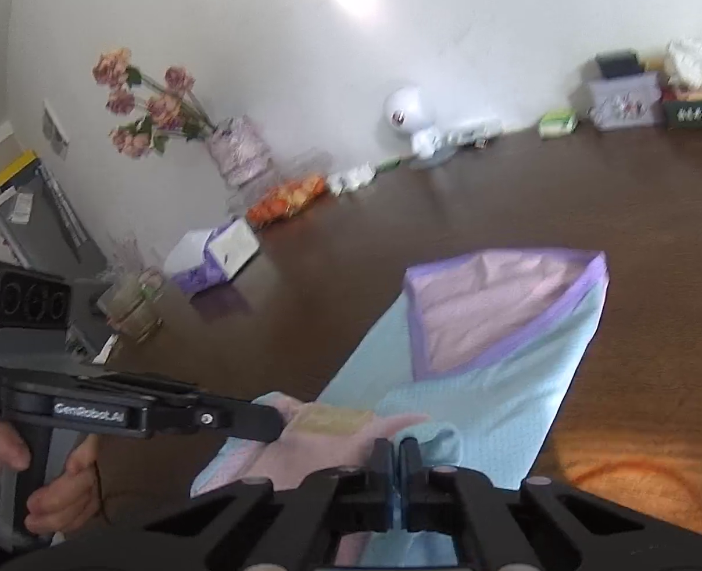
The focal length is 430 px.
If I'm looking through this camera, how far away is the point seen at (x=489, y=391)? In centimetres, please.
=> 20.6 centimetres.
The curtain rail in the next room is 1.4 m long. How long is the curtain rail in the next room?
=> The curtain rail in the next room is 1.4 m long.
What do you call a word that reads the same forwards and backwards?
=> It is called a palindrome.
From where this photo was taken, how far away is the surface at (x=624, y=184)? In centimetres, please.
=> 32.7 centimetres.
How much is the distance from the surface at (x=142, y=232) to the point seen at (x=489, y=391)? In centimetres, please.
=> 218.5 centimetres.
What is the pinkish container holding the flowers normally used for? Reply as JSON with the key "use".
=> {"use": "holding and displaying flowers"}
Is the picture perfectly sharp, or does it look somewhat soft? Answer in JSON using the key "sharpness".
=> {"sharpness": "somewhat soft"}
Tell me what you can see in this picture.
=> A gripper is holding part of a light blue and pink cloth with purple edging on a dark brown table, with another hand-held gripper on the left and flowers, a box and other small items towards the back.
